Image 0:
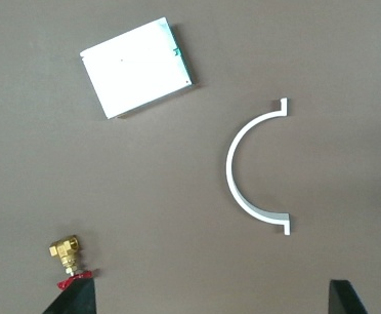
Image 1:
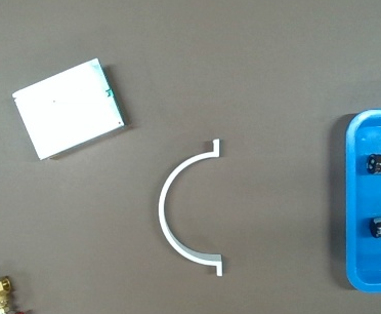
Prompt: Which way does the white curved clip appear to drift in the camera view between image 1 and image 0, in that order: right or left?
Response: Right

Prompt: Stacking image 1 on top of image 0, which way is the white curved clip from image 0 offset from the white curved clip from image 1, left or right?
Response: Right

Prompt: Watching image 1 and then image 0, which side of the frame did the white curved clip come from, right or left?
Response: Left

